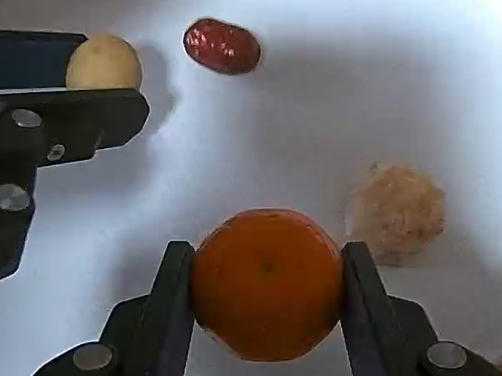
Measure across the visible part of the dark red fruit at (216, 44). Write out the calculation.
Physical size ≈ 2.8 cm
Endpoints: (184, 34), (259, 59)
Apparent size = √((259 - 184)² + (59 - 34)²) = 79 px
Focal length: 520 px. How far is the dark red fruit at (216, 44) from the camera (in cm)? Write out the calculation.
Distance from the camera = focal length · physical size / apparent size = 520 · 2.8 / 79 = 18.4 cm
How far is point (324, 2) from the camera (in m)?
0.205
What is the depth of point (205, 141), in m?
0.172
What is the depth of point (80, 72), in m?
0.148
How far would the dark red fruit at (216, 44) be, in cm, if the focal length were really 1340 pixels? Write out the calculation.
Distance from the camera = focal length · physical size / apparent size = 1340 · 2.8 / 79 = 47.5 cm
